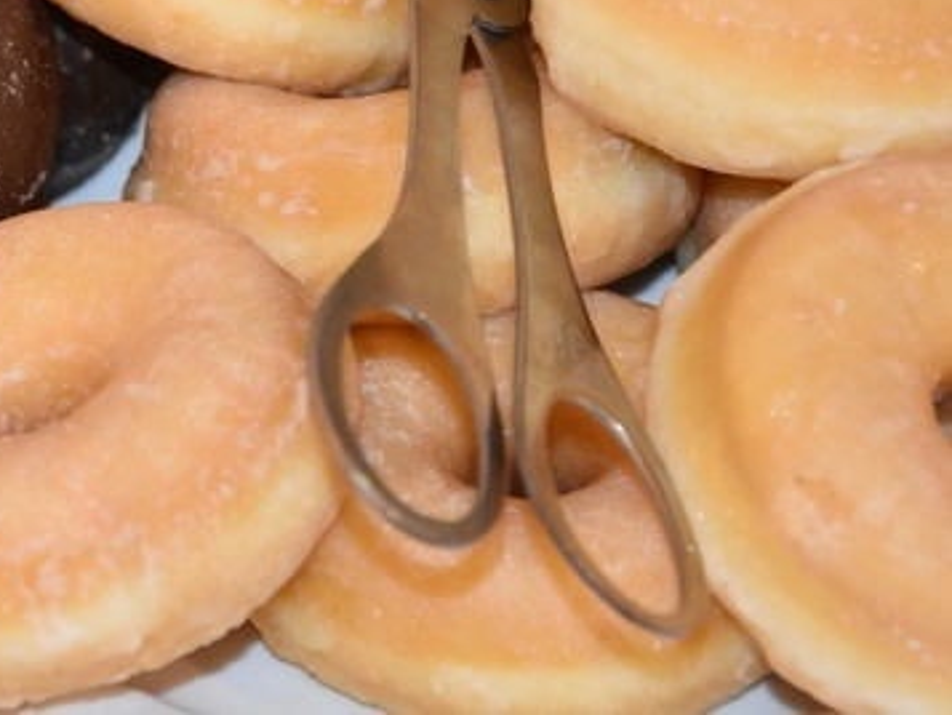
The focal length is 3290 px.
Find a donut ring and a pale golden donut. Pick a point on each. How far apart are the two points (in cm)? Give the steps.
Donut ring: at (364, 161), depth: about 50.5 cm
Pale golden donut: at (49, 460), depth: about 45.8 cm
Offset across the image: about 6.0 cm
Depth offset = 50.5 - 45.8 = 4.7 cm
Straight-line distance = sqrt(offset across the image^2 + depth offset^2) = sqrt(6.0^2 + 4.7^2) = 7.6 cm
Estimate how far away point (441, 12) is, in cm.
51.4
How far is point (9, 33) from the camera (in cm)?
52.3
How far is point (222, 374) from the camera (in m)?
0.46
